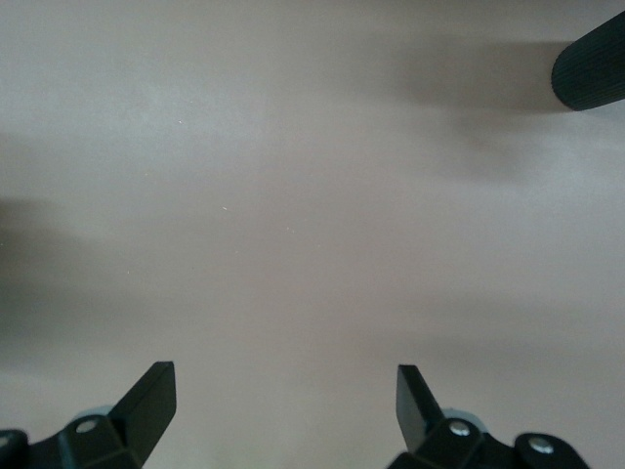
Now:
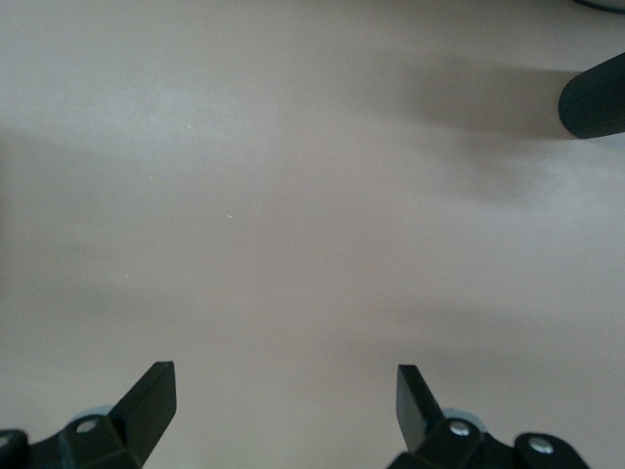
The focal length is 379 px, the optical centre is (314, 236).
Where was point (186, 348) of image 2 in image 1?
[189, 341]
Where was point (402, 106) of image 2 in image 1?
[391, 89]
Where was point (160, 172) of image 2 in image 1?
[155, 168]
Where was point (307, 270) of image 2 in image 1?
[304, 258]
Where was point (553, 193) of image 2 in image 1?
[550, 168]
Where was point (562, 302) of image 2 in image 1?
[564, 279]
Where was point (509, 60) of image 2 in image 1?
[498, 34]
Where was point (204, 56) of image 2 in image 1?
[191, 50]
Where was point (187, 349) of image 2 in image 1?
[190, 342]
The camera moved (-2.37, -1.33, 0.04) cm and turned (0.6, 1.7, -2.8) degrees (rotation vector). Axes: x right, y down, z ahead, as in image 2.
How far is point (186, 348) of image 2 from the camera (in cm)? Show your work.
Same point in image 1: (189, 341)
Lens distortion: small
With the camera's turn undone = (189, 341) rotated by (-0.6, -1.7, 2.8) degrees = (171, 340)
Disparity in x = 171 - 186 = -15 px
Pixels from centre = 171 - 314 = -143 px
Depth = (focal length * move right - pixels from centre * move ahead) / disparity = (379 * (-2.37) - (-143) * 0.04) / (-15) = (-898.23 - (-5.72)) / (-15) = -892.51 / (-15) = 59.5 cm
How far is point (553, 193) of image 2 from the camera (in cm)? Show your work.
Same point in image 1: (550, 168)
Lens distortion: small
With the camera's turn undone = (550, 168) rotated by (-0.6, -1.7, 2.8) degrees = (537, 184)
Disparity in x = 537 - 553 = -16 px
Pixels from centre = 537 - 314 = 223 px
Depth = (focal length * move right - pixels from centre * move ahead) / disparity = (379 * (-2.37) - 223 * 0.04) / (-16) = (-898.23 - 8.92) / (-16) = -907.15 / (-16) = 56.7 cm
